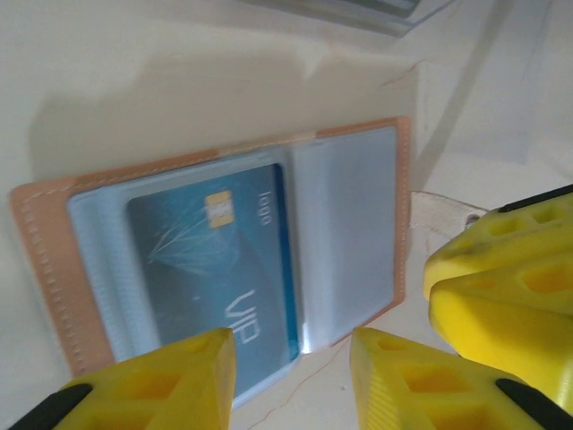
1. how far is the point at column 424, row 371 from the point at column 496, row 364 in real life
In millimetres, please. Roughly is fine. Digits only.
29
2. In three-dimensional space, how far apart are the point at column 397, row 54 and the point at column 81, row 339, in millimetres? Roughly is fine. Digits only.
170
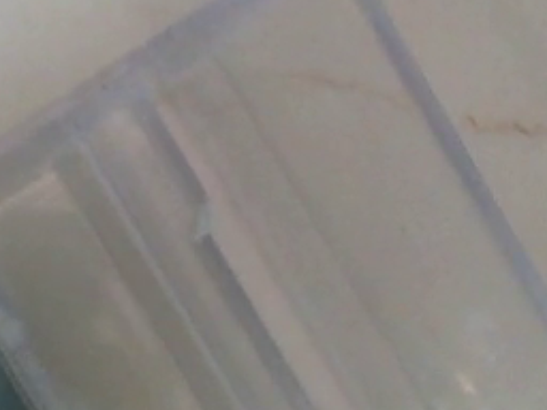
3. how far is the point at column 142, row 188 from the point at column 541, row 295 in real life
In millimetres, please. Roughly is fine. Digits only.
88
4. In three-dimensional space, how far apart are the point at column 501, row 65 and the point at column 92, row 65, in millimetres? Roughly is fine. Digits only.
86
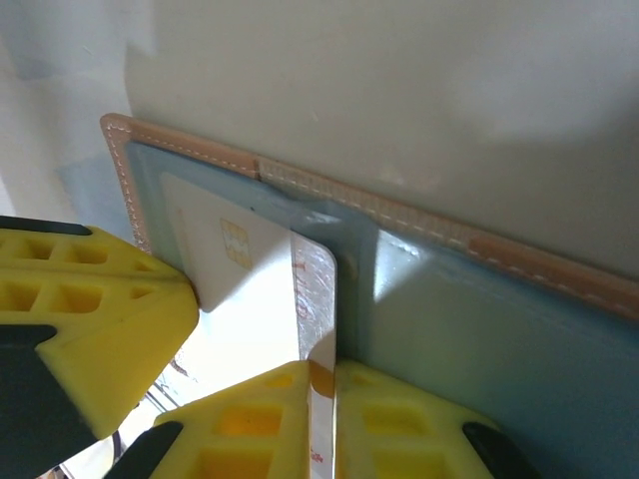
5. how far is the point at column 558, row 150 from the point at column 375, row 209 in real life
In millimetres, please. Roughly is fine. Digits only.
27
6. In three-dimensional space, how far apart are the point at column 158, row 77 and the point at column 159, row 22, in millimetres? Roughly is fine. Digits only.
13
